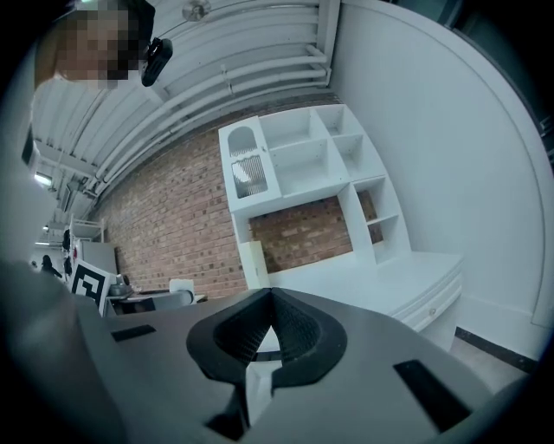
The depth of the spot at (276,114) is 0.767 m.
The spot at (189,231) has a depth from the camera of 1.030 m.
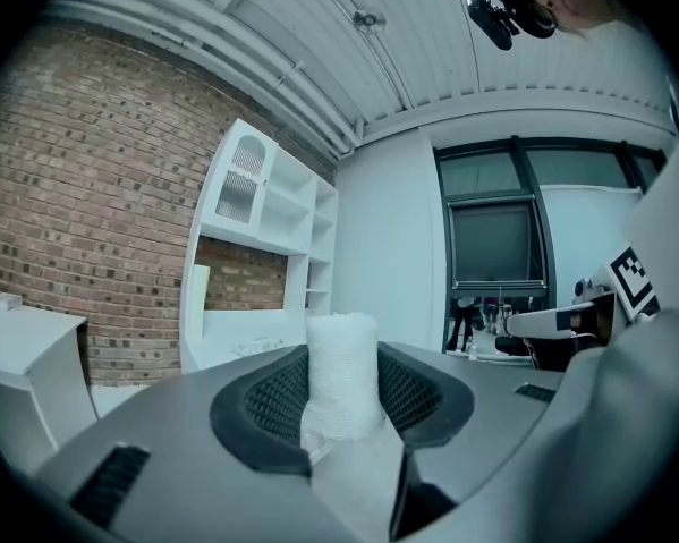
The depth of the spot at (447,227) is 1.382 m.
The spot at (442,303) has a depth from the camera of 1.154 m.
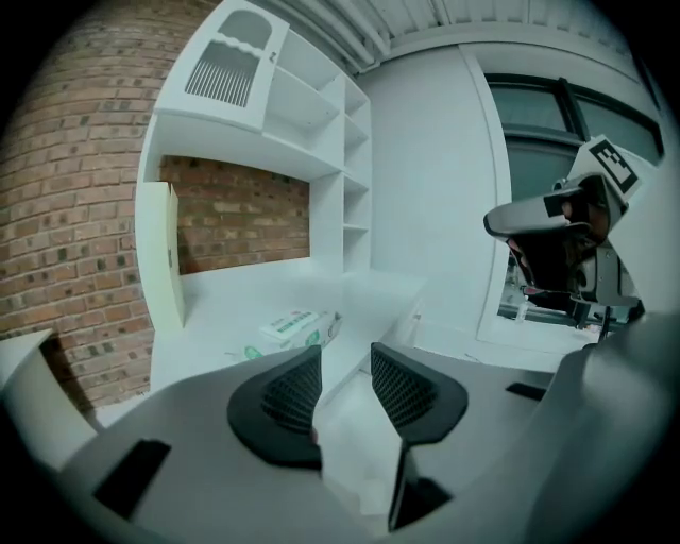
The depth of the spot at (250,181) is 0.611 m.
The spot at (431,132) has a depth from the camera of 0.828 m.
